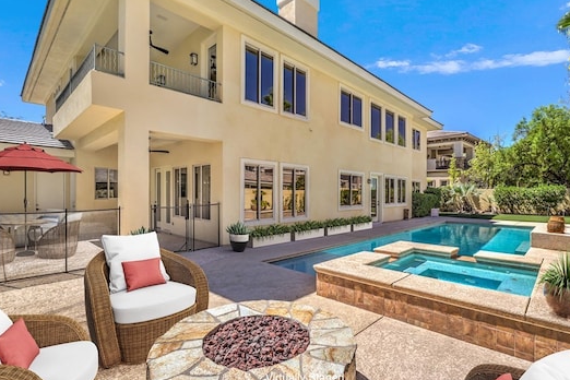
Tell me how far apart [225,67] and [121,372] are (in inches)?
352

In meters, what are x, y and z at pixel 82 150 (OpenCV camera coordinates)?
(-8.54, -1.68, 13.75)

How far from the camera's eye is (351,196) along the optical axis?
50.1 feet

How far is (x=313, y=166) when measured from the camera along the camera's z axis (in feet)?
43.2

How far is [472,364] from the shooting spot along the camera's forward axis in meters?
3.23

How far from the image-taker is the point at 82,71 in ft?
31.6

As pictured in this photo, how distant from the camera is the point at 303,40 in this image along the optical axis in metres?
11.3

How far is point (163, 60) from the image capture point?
12939 mm

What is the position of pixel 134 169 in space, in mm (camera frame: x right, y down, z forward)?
(-3920, -522, 8418)

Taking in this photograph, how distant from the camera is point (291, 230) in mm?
11343

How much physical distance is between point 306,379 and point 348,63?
1347 cm

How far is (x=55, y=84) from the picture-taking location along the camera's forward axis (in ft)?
55.3

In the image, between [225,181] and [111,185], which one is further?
[111,185]

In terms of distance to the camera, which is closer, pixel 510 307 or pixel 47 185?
pixel 510 307

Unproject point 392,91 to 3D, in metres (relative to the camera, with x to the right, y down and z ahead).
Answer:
(5.76, -5.25, 16.22)

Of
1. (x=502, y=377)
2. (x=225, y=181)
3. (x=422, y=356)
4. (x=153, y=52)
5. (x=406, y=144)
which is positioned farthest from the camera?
(x=406, y=144)

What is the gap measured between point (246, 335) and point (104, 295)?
173 cm

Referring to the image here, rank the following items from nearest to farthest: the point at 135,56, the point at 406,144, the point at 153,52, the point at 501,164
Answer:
the point at 135,56 → the point at 153,52 → the point at 406,144 → the point at 501,164

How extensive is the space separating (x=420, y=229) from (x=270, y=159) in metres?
8.71

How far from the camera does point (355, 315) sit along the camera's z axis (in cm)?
465

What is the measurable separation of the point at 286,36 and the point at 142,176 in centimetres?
671

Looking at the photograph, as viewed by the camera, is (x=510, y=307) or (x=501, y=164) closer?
(x=510, y=307)

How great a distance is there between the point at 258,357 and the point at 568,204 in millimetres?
25856
